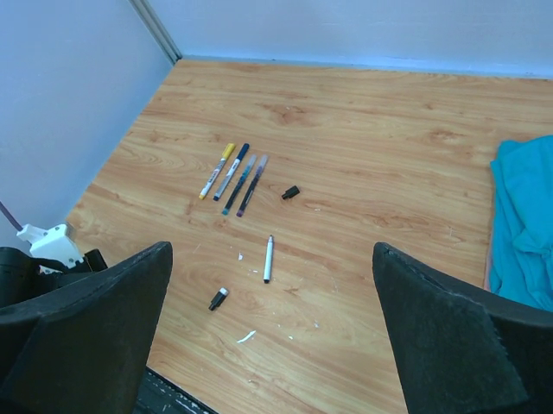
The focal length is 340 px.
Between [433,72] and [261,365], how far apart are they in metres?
0.628

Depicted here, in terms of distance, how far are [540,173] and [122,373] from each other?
56.9cm

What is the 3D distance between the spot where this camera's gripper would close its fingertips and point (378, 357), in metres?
0.390

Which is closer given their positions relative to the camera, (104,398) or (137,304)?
(104,398)

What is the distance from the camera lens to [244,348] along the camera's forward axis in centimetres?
51.8

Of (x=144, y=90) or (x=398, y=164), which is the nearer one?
(x=398, y=164)

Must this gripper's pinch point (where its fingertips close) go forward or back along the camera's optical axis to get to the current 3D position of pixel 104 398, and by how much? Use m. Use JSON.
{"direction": "back", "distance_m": 0.058}

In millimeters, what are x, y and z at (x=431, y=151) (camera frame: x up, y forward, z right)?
(93, 582, 274)

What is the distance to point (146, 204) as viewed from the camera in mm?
734

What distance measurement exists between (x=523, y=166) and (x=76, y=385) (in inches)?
22.84

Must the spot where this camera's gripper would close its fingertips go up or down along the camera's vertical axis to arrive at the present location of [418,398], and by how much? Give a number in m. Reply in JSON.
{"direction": "down", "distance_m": 0.041}

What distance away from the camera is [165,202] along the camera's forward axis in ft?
2.359

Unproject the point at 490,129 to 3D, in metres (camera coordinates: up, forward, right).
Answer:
(0.128, 0.567, 0.369)

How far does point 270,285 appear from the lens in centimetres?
55.5

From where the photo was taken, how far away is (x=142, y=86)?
3.133 ft

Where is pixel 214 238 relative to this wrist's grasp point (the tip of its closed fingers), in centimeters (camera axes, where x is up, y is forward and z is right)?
(-4.4, 48.5, -10.5)

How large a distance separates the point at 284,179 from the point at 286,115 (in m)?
0.170

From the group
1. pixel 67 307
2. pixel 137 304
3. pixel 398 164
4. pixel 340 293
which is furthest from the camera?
pixel 398 164

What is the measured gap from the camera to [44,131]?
2.519 ft

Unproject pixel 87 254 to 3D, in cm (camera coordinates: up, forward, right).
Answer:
(-8.0, 53.7, -30.0)

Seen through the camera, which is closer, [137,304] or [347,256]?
[137,304]

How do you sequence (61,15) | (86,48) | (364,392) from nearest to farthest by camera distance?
1. (364,392)
2. (61,15)
3. (86,48)

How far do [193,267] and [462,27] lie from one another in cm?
64.6

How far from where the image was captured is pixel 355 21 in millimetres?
668

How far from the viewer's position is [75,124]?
0.823 meters

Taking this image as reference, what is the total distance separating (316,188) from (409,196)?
0.161 metres

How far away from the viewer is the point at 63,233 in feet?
1.687
